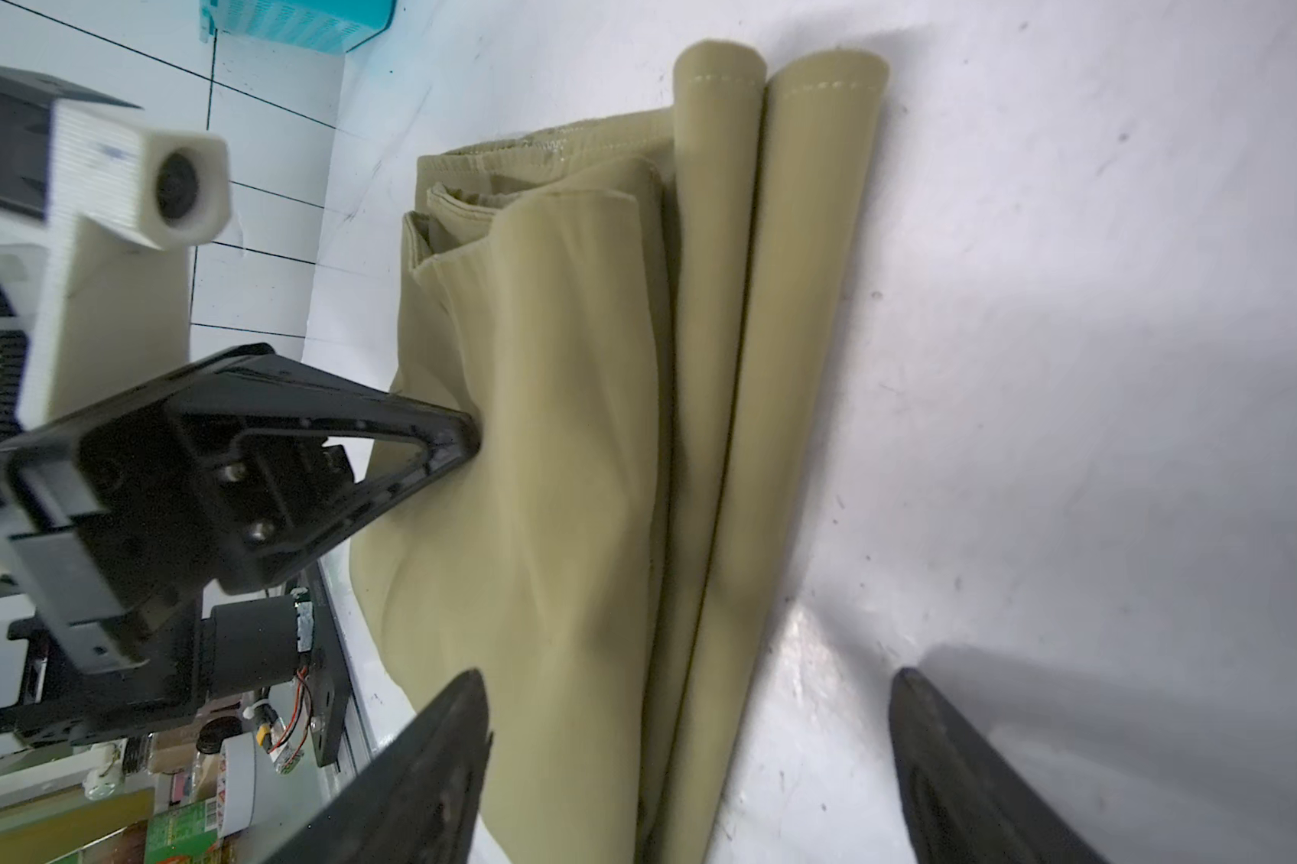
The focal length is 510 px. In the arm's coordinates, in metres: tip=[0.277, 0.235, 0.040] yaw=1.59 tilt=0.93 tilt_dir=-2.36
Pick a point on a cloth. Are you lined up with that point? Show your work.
Cloth: pixel (624, 257)
Where the gripper would land if lowered straight down: (781, 660)
Gap right in the picture ≈ -0.011 m
Gap up in the picture ≈ 0.081 m
Picture right, in the arm's axes = (cos(yaw), sin(yaw)) = (cos(1.59), sin(1.59)) = (-0.019, 1.000)
Picture up, in the arm's axes = (-sin(yaw), cos(yaw)) = (-1.000, -0.019)
Move = gap right × picture right + gap up × picture up = -0.011 × (-0.019, 1.000) + 0.081 × (-1.000, -0.019) = (-0.081, -0.013) m
New position = tip + move = (0.277, 0.235) + (-0.081, -0.013) = (0.196, 0.222) m
Distance to move = √((-0.081)² + (-0.013)²) = 0.082 m
Lined up (within 0.02 m)? 0.082 ≥ 0.02, so no
